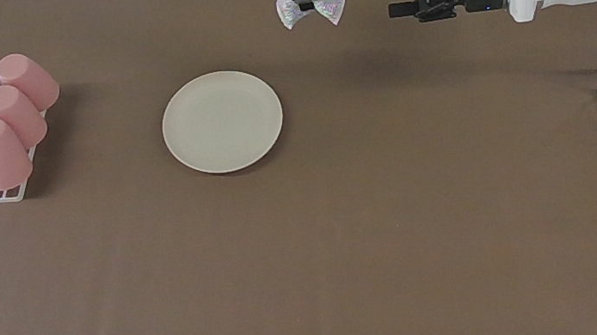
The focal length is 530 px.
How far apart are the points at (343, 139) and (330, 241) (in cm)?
20.3
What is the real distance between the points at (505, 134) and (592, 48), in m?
0.323
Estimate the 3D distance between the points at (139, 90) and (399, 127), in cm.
52.8
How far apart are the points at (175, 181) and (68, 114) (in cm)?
26.8
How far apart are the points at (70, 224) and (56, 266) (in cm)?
7.1
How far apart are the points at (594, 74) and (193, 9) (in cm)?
88.7
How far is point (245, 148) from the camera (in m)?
0.990
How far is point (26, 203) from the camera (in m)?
0.924
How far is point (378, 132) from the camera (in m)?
1.022
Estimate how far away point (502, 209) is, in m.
0.935
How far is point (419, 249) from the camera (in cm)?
89.1
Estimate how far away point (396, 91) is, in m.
1.081
